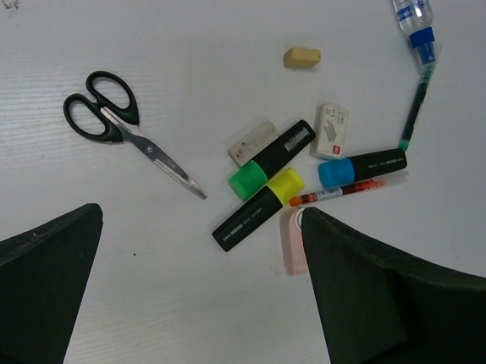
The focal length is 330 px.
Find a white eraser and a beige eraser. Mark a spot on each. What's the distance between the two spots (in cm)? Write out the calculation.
White eraser: at (332, 118), depth: about 34.3 cm
Beige eraser: at (304, 58), depth: about 33.5 cm
Offset in the image plane: about 6.7 cm
Depth offset = 34.3 - 33.5 = 0.8 cm
Distance = sqrt(offset in the image plane^2 + depth offset^2) = sqrt(6.7^2 + 0.8^2) = 6.7 cm
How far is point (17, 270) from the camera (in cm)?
8.7
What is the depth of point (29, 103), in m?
0.299
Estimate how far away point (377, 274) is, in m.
0.080
